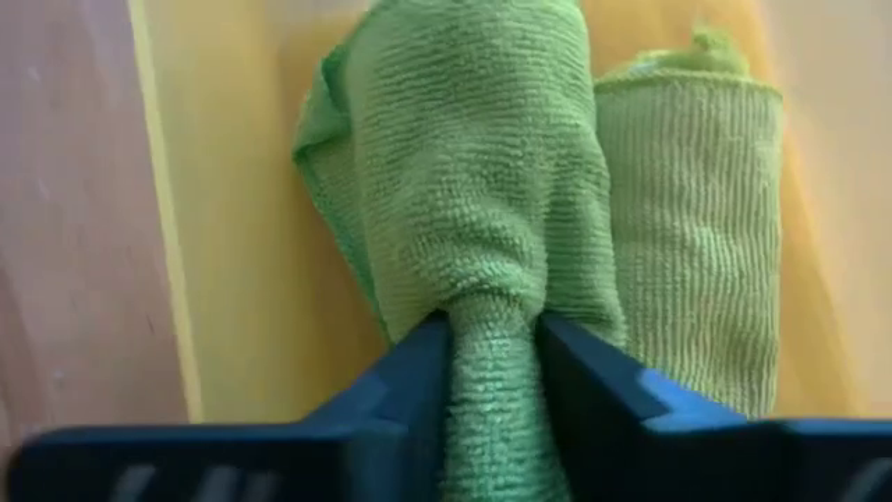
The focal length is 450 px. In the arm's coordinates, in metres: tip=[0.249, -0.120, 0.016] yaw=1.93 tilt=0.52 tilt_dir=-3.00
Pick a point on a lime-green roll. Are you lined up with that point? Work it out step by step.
Lime-green roll: pixel (491, 314)
Spot straight below the gripper: (493, 329)
Gap right in the image: about -0.005 m
Gap up in the image: about 0.004 m
Image right, in the arm's axes = (cos(yaw), sin(yaw)) = (cos(1.93), sin(1.93)) = (-0.352, 0.936)
Image up, in the arm's axes = (-sin(yaw), cos(yaw)) = (-0.936, -0.352)
Move = gap right * image right + gap up * image up = -0.005 * (-0.352, 0.936) + 0.004 * (-0.936, -0.352) = (-0.002, -0.006) m
Target = tip + move = (0.249, -0.120) + (-0.002, -0.006) = (0.247, -0.126) m
Distance to move = sqrt((-0.002)^2 + (-0.006)^2) = 0.006 m
Lined up (within 0.02 m)? 0.006 < 0.02, so yes
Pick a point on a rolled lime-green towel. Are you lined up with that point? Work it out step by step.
Rolled lime-green towel: pixel (474, 183)
Spot straight below the gripper: (493, 329)
Gap right in the image: about -0.007 m
Gap up in the image: about 0.032 m
Image right, in the arm's axes = (cos(yaw), sin(yaw)) = (cos(1.93), sin(1.93)) = (-0.352, 0.936)
Image up, in the arm's axes = (-sin(yaw), cos(yaw)) = (-0.936, -0.352)
Move = gap right * image right + gap up * image up = -0.007 * (-0.352, 0.936) + 0.032 * (-0.936, -0.352) = (-0.027, -0.018) m
Target = tip + move = (0.249, -0.120) + (-0.027, -0.018) = (0.222, -0.138) m
Distance to move = sqrt((-0.027)^2 + (-0.018)^2) = 0.032 m
Lined up (within 0.02 m)? 0.032 >= 0.02, so no
